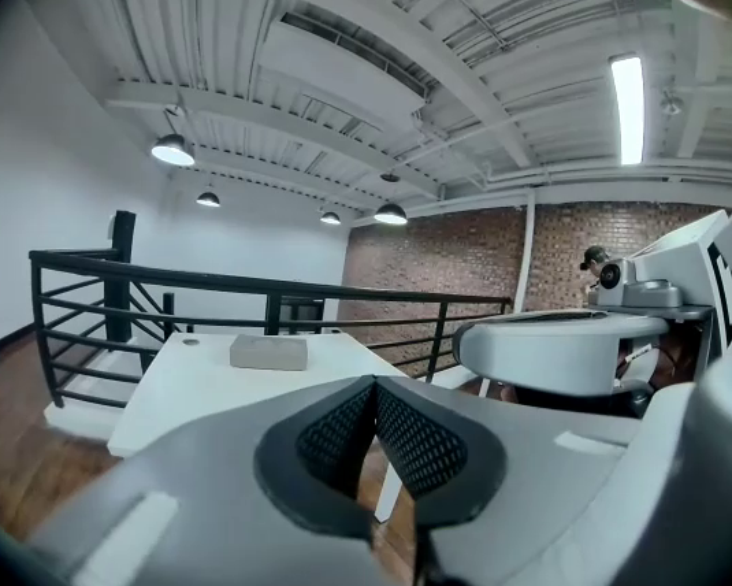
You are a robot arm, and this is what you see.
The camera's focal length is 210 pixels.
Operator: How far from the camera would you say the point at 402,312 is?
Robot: Around 432.9 centimetres
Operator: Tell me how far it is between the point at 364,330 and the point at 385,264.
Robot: Around 184.4 centimetres
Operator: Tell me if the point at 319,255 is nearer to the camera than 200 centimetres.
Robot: No
